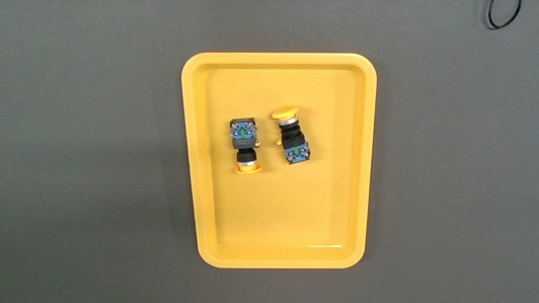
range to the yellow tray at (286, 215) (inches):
25.0
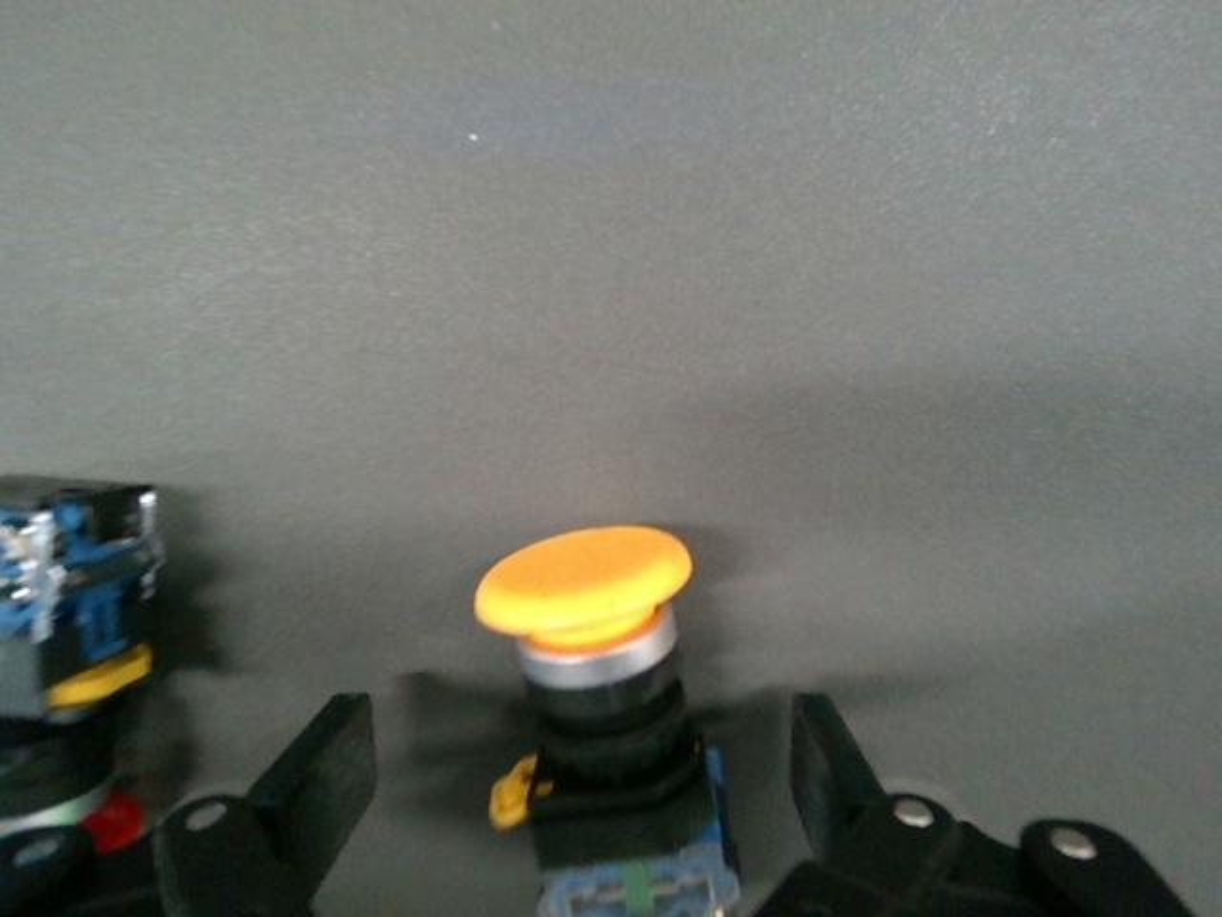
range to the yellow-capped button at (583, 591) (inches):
5.1
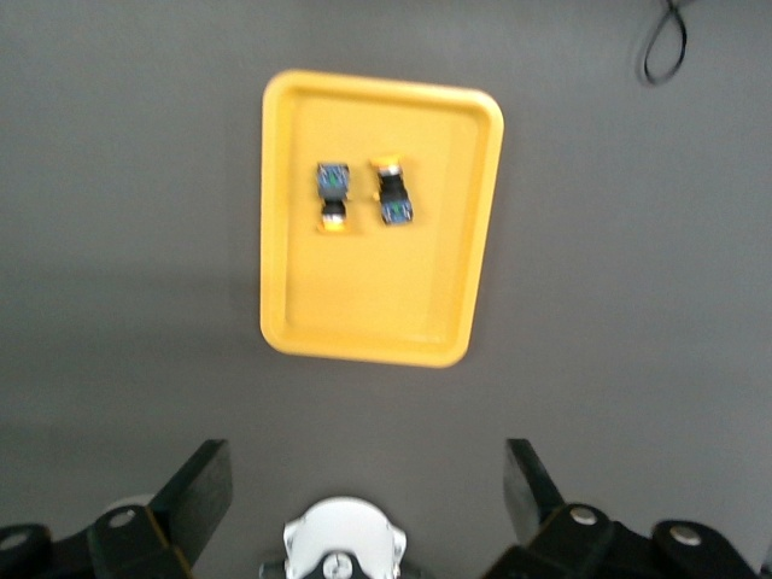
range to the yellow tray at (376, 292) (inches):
23.8
